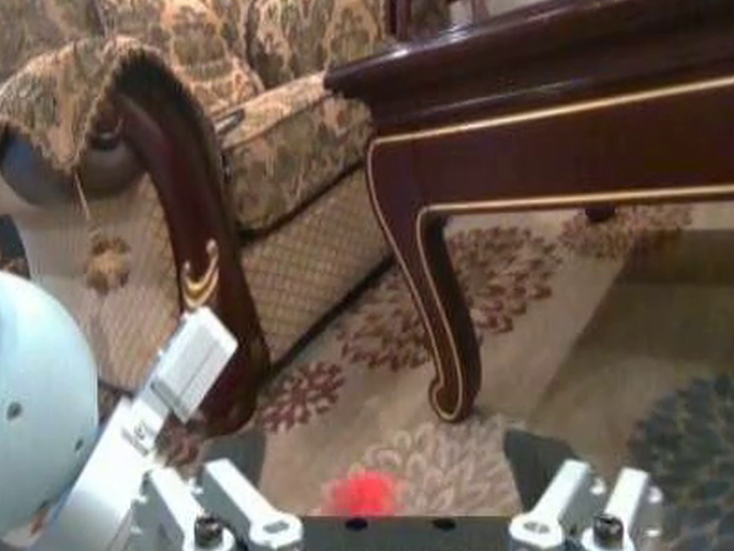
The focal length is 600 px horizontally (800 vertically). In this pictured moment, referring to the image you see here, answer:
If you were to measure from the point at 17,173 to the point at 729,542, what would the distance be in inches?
48.75

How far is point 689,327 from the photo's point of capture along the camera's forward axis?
1057mm

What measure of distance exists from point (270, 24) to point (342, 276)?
2.478 feet

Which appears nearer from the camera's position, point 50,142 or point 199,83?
point 50,142

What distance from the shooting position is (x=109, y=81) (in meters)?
1.03

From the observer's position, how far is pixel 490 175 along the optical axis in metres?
0.85

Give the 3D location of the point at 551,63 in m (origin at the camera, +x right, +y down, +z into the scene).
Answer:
(0.226, -0.196, 0.733)

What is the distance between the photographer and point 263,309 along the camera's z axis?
1.35 m

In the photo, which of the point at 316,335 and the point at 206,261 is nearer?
the point at 206,261

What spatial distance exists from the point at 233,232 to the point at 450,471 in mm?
597

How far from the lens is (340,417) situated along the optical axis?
1209 mm

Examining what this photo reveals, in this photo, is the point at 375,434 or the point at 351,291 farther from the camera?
the point at 351,291

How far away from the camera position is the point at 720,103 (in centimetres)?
63.0

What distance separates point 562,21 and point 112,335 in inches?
45.23

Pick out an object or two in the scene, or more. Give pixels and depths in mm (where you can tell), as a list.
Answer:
- patterned armchair (186,79)
- dark table (645,79): 673 mm

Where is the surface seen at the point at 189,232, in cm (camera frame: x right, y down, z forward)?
(-35.7, -6.5, 119.1)

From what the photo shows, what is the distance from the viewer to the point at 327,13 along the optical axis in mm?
1718

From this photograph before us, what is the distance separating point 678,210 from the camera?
4.599 ft
